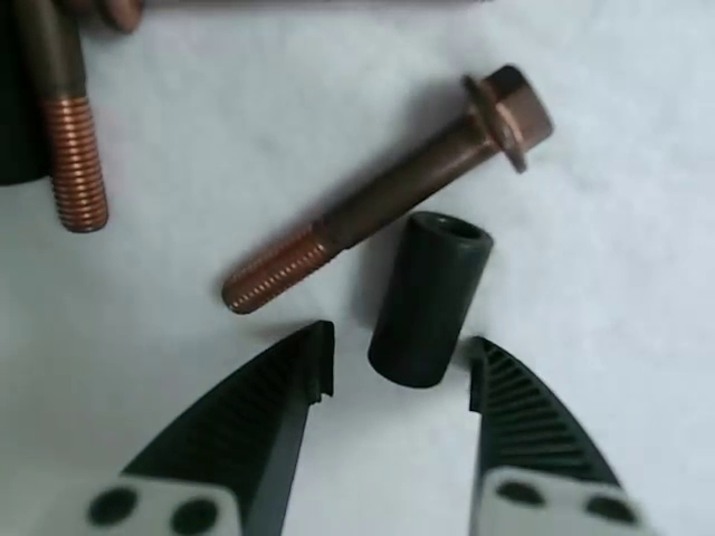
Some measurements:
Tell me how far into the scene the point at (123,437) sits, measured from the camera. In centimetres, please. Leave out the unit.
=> 16.1
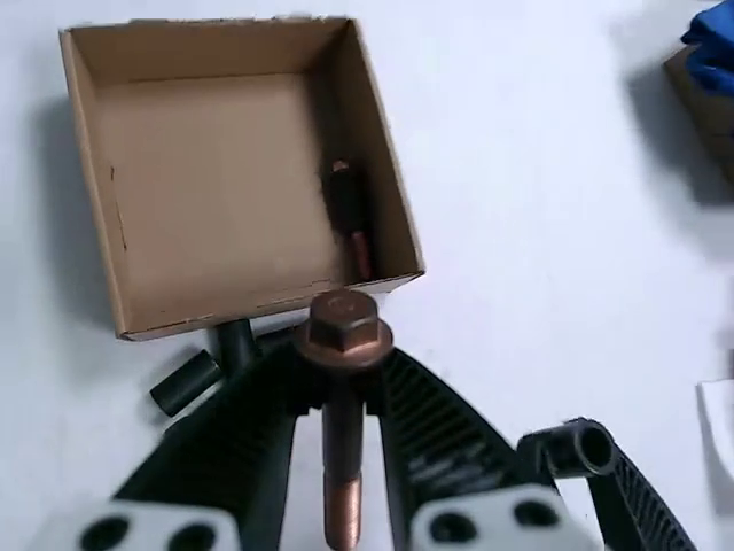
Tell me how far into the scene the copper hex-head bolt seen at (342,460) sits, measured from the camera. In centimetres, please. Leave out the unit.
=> 13.4
